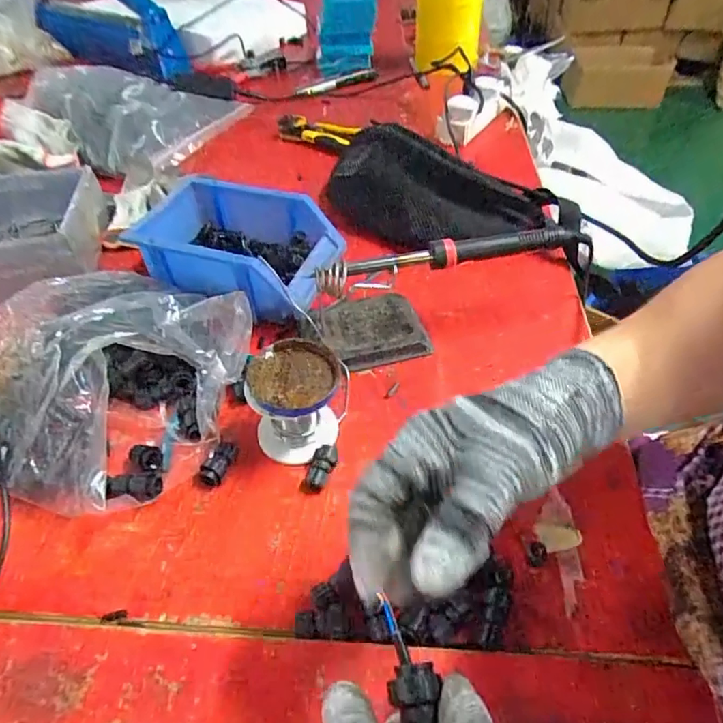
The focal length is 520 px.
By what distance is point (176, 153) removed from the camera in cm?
74.4

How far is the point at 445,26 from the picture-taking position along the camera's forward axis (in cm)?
96.5

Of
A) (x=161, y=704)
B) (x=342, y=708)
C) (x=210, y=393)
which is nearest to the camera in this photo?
(x=342, y=708)

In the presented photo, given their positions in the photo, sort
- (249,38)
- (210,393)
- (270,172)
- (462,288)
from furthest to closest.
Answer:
(249,38) → (270,172) → (462,288) → (210,393)

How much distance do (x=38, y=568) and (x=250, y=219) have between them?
371mm

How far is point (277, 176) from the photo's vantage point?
78.5 cm

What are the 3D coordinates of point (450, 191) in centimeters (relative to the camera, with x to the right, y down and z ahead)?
(9.9, -19.0, 57.6)

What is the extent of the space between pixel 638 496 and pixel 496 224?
34.0cm

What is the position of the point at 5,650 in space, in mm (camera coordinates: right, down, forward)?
(-213, 173, 309)

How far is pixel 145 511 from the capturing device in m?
0.38

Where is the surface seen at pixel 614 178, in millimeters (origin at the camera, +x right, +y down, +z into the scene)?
(654, -474, 1334)

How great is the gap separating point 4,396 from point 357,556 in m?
0.31

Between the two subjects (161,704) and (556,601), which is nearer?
(161,704)

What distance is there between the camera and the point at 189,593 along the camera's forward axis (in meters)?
0.34

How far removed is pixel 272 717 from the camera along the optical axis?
11.27 inches

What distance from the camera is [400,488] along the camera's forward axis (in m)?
0.23

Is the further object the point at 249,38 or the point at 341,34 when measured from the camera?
the point at 249,38

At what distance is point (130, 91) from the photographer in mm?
789

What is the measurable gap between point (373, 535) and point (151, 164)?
64.9cm

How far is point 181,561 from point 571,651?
258mm

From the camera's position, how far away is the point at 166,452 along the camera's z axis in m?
0.40

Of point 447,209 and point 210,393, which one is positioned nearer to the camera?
point 210,393

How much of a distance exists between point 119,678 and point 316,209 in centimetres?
41.8
